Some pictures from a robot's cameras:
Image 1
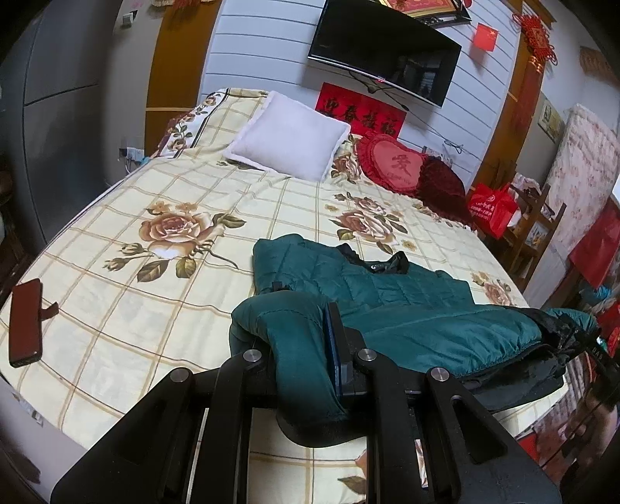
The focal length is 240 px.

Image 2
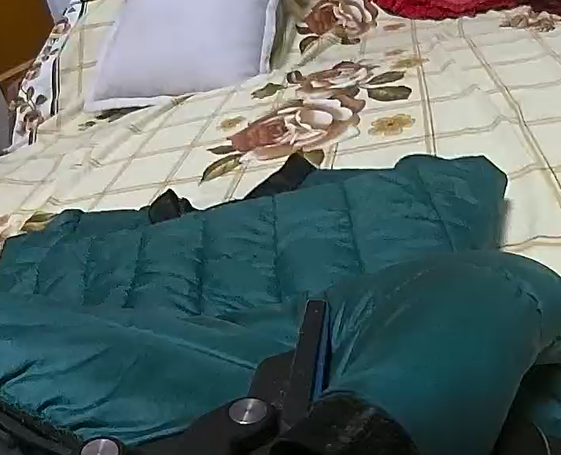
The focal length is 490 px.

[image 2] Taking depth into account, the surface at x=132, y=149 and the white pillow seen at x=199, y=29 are 31.2 centimeters apart.
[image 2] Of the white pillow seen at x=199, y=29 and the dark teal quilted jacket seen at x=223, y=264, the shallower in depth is the dark teal quilted jacket.
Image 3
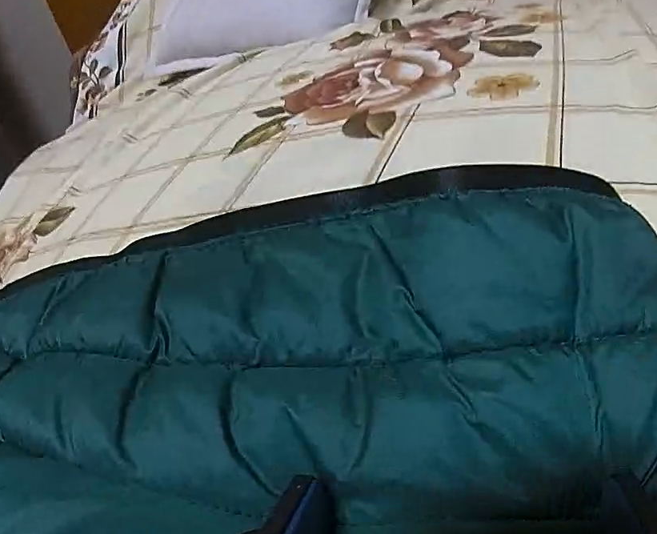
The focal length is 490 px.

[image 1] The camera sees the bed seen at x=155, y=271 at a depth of 35.5 centimeters.
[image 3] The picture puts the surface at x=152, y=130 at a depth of 61.3 centimeters.
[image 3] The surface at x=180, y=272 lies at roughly 18.0 centimeters from the camera.
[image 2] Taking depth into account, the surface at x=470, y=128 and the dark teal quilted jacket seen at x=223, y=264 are 32.5 centimeters apart.
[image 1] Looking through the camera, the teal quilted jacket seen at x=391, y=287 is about 36.7 centimeters away.
